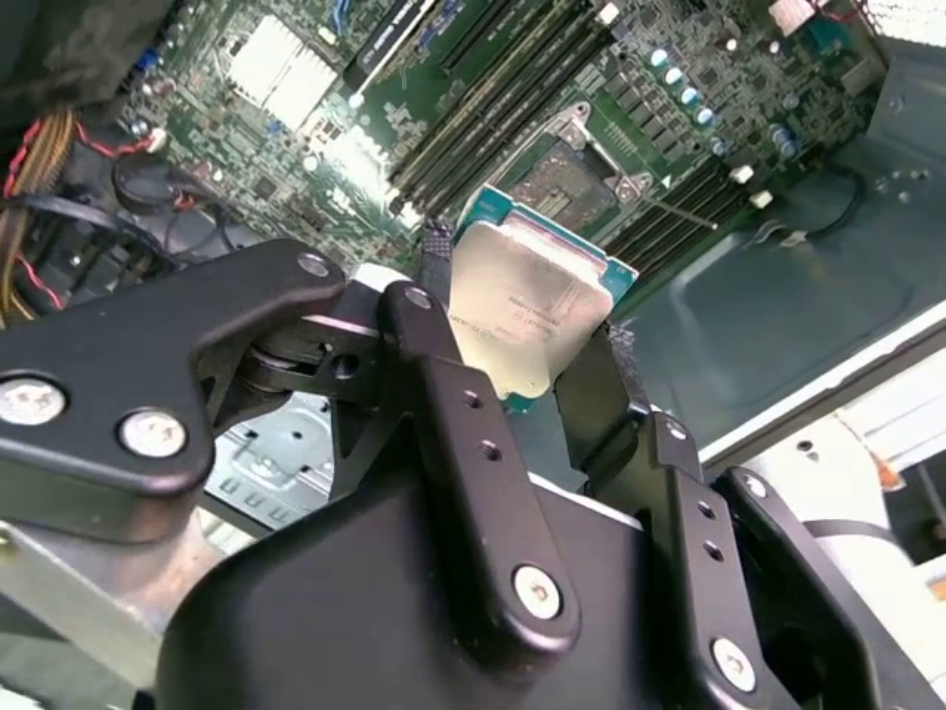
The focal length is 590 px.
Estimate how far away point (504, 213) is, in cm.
13.7
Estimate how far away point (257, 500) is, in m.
0.387
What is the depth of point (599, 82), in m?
0.312
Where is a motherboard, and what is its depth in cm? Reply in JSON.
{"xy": [645, 122], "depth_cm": 32.1}
